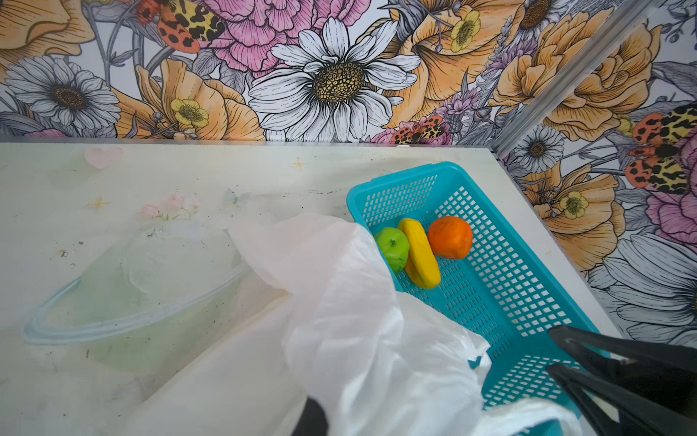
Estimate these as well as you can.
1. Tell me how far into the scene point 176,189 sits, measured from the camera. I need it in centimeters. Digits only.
42.4
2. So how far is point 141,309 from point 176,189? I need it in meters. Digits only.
0.188
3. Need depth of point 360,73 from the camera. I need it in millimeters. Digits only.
482
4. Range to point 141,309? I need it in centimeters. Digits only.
32.1
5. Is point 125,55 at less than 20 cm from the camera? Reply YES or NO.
NO
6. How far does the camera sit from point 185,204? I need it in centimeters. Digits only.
41.3
